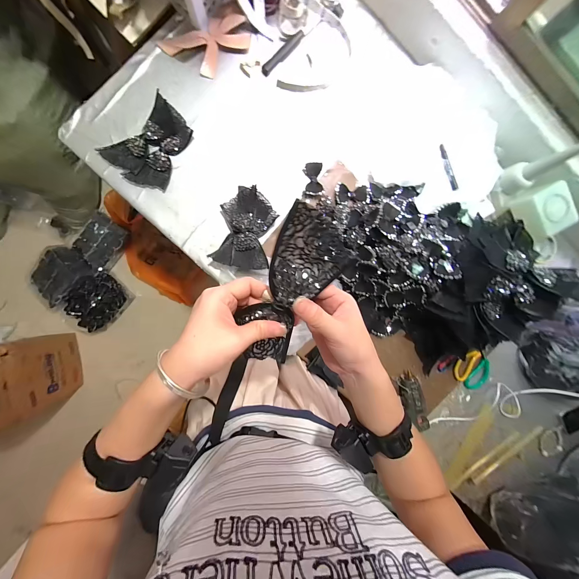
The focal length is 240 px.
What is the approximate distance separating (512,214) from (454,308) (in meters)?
0.308

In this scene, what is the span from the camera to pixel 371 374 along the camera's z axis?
0.897 ft

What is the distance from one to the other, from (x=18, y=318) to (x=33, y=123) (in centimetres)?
96.1

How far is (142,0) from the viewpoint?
0.577 metres

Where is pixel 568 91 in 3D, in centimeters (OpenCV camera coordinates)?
(60.8, -43.3, 53.2)

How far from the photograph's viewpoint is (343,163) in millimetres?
655

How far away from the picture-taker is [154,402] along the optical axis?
232 millimetres

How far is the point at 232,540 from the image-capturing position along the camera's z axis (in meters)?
0.200

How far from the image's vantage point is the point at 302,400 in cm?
48.0

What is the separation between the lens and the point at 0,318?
4.073ft

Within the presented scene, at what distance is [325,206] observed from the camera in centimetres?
64.0

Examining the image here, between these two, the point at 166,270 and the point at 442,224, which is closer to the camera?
the point at 442,224

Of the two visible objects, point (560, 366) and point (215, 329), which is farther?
point (560, 366)

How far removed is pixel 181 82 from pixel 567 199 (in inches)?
39.11

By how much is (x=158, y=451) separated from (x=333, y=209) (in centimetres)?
59.5

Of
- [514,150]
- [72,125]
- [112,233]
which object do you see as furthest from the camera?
[112,233]

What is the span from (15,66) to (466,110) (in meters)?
1.393

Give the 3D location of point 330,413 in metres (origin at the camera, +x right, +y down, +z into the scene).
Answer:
(0.080, 0.244, 0.478)

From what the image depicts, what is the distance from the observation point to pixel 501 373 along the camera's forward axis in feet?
2.649

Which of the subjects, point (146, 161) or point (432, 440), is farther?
point (432, 440)

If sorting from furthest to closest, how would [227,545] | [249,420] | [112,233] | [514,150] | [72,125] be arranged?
1. [112,233]
2. [514,150]
3. [72,125]
4. [249,420]
5. [227,545]

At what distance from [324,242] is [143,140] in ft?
1.995

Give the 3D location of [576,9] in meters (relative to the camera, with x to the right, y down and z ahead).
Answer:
(0.566, -0.552, 0.481)
